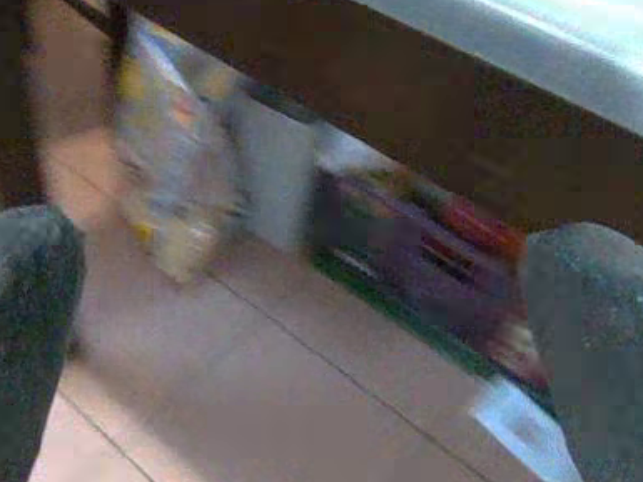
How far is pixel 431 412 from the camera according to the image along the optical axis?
907 mm

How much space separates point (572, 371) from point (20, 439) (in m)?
0.07

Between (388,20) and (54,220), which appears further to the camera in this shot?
(388,20)

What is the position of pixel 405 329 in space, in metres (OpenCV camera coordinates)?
(0.116, 0.124, 0.982)

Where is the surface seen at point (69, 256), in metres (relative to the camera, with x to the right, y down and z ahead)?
(-0.035, 0.002, 0.092)

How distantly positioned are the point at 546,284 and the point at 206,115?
0.70 m

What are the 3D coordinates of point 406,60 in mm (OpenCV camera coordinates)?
(29, -62, 235)

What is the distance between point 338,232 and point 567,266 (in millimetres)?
902

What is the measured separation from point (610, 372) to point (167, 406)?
2.709 ft

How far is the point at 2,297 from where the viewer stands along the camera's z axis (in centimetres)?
7.1

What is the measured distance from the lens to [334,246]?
3.325 ft

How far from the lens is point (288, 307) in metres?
0.97

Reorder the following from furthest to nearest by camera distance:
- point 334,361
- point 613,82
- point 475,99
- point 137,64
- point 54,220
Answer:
1. point 334,361
2. point 137,64
3. point 475,99
4. point 613,82
5. point 54,220

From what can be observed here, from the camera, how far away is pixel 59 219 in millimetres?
89

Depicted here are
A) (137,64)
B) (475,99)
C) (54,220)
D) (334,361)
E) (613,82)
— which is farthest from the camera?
(334,361)

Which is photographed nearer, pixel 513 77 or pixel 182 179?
pixel 513 77

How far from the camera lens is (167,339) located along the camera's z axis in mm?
911

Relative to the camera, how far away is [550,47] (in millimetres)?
194

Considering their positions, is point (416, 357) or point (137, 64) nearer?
point (137, 64)

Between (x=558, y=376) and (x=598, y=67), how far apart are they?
12.2 centimetres

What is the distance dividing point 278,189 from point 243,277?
0.14 m

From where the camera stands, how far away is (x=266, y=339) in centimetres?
93.5

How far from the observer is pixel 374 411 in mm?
893
